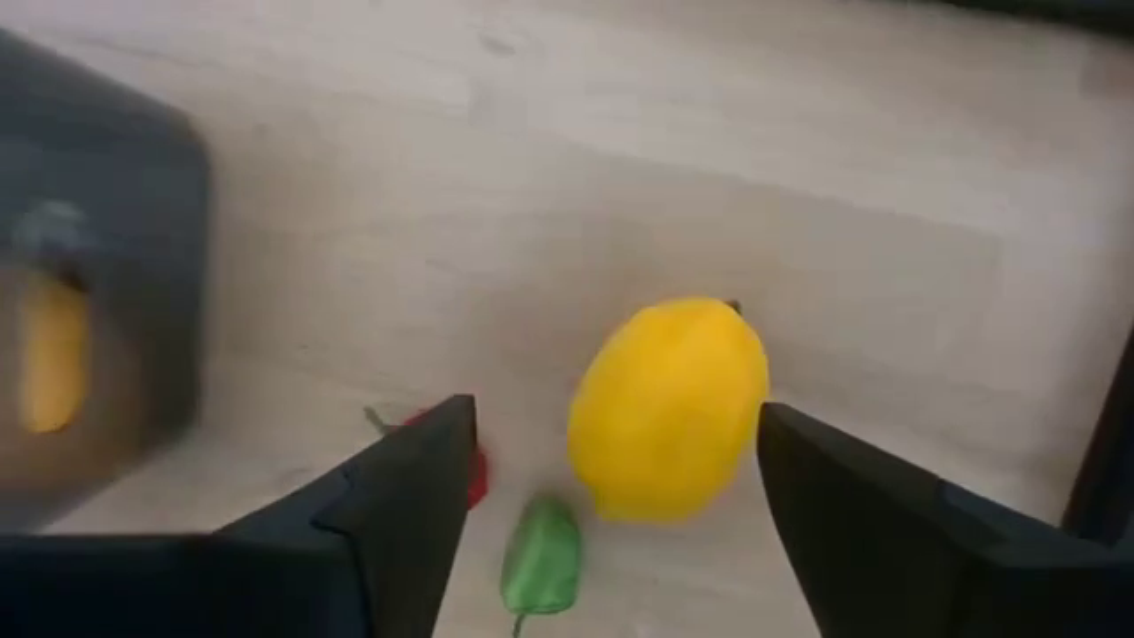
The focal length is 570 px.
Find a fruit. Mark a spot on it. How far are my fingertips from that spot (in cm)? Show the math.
Where the fingertips would meet: pixel (625, 420), depth ≈ 10.9 cm
Fruit: pixel (668, 408), depth ≈ 15.8 cm
Ahead = object depth − fingertip depth = 15.8 − 10.9 = 4.9 cm
Right of the fingertips ≈ 1.7 cm
Down from the fingertips ≈ 0.5 cm
Total distance = √(ahead² + right² + down²) = √(4.9² + 1.7² + 0.5²) = 5.2 cm
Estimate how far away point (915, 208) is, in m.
0.185
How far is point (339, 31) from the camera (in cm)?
18.5
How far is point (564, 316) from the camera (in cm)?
19.6
